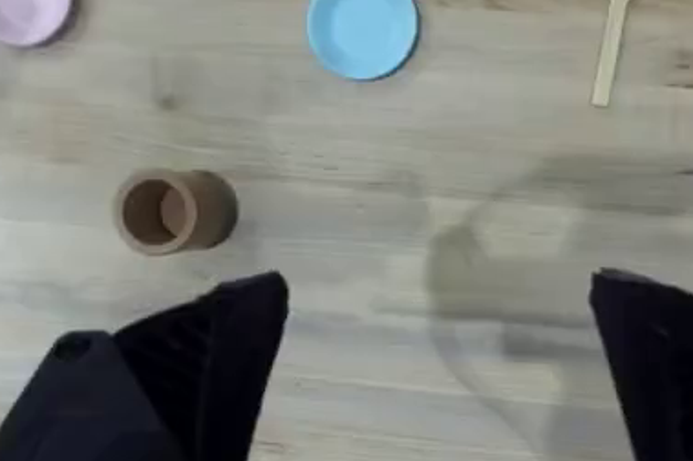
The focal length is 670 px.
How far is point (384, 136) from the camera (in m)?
0.490
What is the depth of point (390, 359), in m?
0.499
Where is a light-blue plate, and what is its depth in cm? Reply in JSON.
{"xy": [362, 13], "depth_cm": 48.1}
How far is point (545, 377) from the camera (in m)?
0.493
